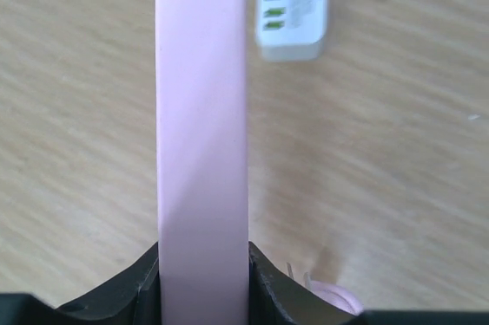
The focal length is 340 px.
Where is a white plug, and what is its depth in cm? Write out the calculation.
Pixel: (291, 26)
Edge pixels: (255, 30), (326, 30)
Span in pixels = 326 − 255 = 71 px
True span ≈ 5.0 cm
Distance from the camera = focal length × true span ÷ span in pixels = 340 × 5.0 ÷ 71 = 23.9 cm
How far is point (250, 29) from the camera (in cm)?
28.2
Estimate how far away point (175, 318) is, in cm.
10.1
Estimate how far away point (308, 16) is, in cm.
24.2
